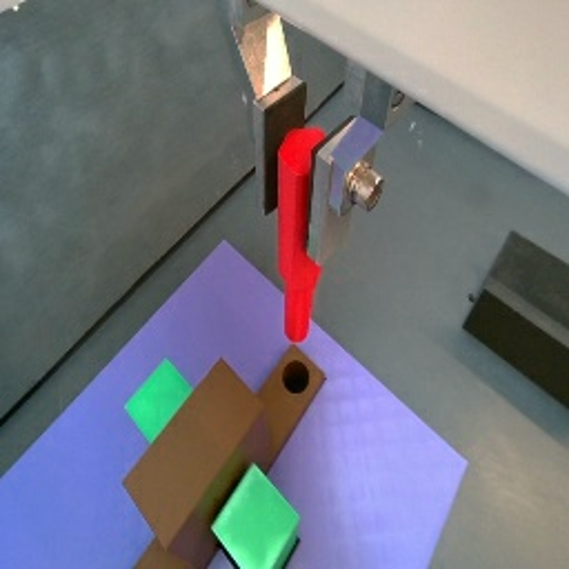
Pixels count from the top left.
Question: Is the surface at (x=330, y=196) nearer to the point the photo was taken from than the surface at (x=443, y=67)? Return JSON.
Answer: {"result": false}

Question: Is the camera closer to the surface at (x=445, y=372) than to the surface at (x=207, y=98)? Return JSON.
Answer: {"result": true}

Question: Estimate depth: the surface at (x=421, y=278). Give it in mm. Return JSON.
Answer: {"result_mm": 363}

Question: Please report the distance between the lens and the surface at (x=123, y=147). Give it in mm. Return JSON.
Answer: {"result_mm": 349}

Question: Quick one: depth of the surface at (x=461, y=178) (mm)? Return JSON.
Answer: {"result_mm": 432}

